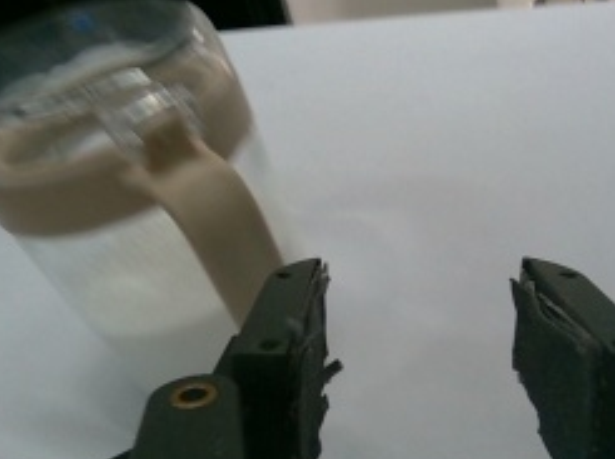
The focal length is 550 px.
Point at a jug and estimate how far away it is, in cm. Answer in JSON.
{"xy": [86, 149], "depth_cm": 13.1}
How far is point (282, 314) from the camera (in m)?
0.084
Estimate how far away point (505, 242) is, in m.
0.219
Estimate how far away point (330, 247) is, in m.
0.243
